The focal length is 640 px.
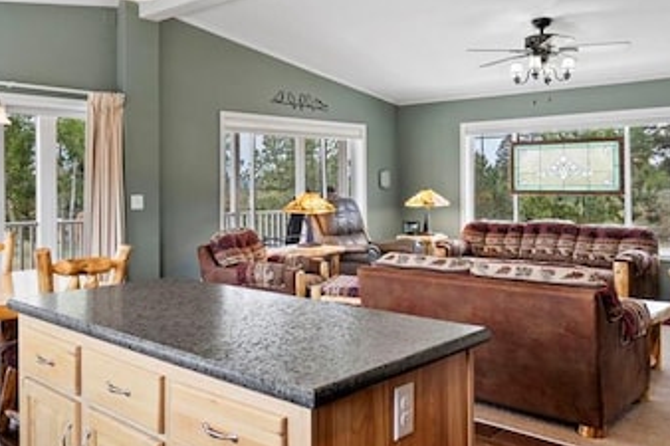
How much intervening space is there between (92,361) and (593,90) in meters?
7.22

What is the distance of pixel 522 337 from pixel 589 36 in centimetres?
360

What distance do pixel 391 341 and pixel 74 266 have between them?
190 centimetres

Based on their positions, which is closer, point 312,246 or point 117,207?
point 117,207

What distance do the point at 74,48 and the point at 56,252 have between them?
179 centimetres

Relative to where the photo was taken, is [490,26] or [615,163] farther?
[615,163]

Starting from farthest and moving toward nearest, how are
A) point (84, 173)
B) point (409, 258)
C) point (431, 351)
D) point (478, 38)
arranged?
1. point (478, 38)
2. point (84, 173)
3. point (409, 258)
4. point (431, 351)

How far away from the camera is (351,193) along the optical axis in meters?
8.59

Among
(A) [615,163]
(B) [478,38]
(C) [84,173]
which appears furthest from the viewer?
(A) [615,163]

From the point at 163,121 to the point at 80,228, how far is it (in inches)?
51.3

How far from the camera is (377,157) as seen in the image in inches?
349

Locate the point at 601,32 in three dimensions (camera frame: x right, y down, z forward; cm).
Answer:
(234, -172, 604)

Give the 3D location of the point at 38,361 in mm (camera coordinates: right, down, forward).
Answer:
(-1022, 479, 2101)

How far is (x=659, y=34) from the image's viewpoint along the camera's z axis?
6.03 m

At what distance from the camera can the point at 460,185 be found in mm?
8808

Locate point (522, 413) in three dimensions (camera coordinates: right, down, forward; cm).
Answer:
(104, 108, 391)

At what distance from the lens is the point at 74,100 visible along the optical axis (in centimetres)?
521

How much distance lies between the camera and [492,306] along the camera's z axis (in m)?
3.81

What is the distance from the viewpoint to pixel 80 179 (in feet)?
17.7

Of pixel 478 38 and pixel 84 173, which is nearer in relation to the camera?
pixel 84 173

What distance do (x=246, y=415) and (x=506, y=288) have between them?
257 cm

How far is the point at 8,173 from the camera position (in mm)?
4882

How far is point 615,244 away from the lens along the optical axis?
7080 millimetres
